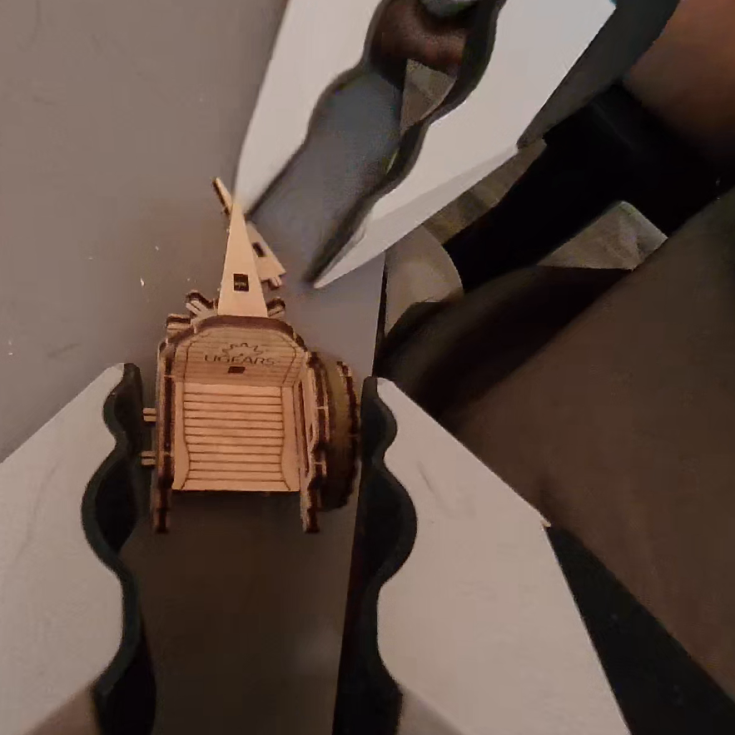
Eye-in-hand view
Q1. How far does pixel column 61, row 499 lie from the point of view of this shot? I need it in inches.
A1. 3.5 in

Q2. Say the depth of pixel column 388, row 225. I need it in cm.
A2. 19.0 cm

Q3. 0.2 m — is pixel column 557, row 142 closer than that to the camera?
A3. No

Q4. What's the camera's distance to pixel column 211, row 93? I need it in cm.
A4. 21.2 cm

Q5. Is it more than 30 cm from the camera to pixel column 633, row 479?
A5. No

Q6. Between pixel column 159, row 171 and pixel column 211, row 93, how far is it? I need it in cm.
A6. 4.1 cm

